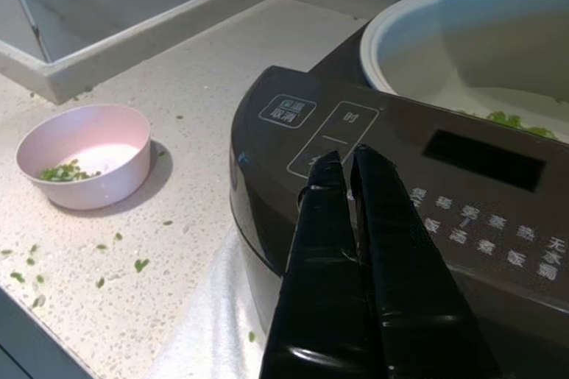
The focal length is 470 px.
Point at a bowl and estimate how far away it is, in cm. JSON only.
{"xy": [98, 134], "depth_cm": 48.9}
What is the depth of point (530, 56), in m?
0.398
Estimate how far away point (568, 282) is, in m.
0.139
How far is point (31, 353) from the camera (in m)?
0.700
